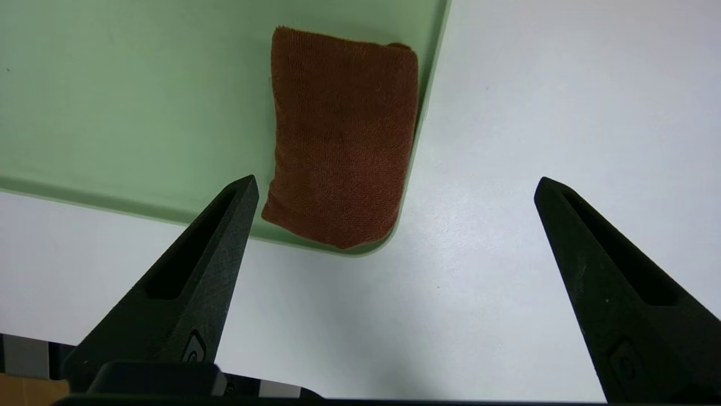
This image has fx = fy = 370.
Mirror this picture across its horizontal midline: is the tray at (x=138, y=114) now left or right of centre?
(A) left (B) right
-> A
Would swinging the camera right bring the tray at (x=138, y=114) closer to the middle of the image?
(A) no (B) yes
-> A
